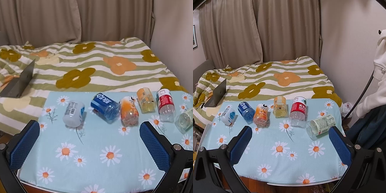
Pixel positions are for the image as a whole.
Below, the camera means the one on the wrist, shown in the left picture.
Of the half-open laptop at (20, 83) and the daisy tablecloth at (91, 158), nearest the camera position is the daisy tablecloth.
A string stretched from the daisy tablecloth at (91, 158) to the half-open laptop at (20, 83) would measure 67.1 cm.
distance from point (47, 84) to the flowered striped quilt at (83, 70) is roughly 30.8 cm
Of the flowered striped quilt at (83, 70) and point (152, 149), the one farther from the camera is the flowered striped quilt at (83, 70).
The distance between the lens and point (144, 108) is 41.7 cm.
As far as I can tell, point (43, 63) is 100.4 cm from the camera.
Point (168, 121) sits 39.3 cm from the camera.
Looking through the camera, point (112, 3) is about 112.5 cm away.
